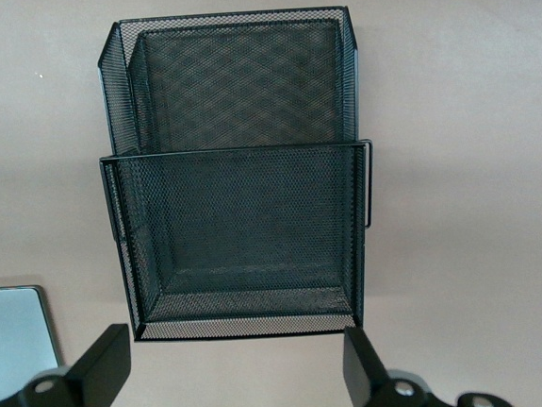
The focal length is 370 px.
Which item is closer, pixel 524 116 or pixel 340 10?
pixel 340 10

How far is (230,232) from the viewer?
1.676 feet

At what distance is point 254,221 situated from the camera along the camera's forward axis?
506 millimetres

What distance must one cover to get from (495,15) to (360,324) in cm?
40.1

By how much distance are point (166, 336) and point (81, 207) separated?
0.769ft

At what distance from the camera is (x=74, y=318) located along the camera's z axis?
0.556 meters

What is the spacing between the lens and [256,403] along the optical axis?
0.600 meters

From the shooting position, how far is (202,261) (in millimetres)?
524

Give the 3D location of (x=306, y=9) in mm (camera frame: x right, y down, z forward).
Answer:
(38, -204, 382)

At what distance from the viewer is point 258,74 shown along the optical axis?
45.8 cm

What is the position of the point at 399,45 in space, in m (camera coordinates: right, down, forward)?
(0.158, -0.195, 0.450)

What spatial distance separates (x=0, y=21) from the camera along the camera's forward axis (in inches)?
17.35

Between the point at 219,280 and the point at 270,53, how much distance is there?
314mm

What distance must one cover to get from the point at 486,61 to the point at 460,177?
147 mm

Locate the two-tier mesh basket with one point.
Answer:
(239, 163)

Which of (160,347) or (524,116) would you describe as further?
(160,347)

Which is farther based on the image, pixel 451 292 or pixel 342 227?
pixel 451 292

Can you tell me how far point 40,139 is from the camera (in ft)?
1.574
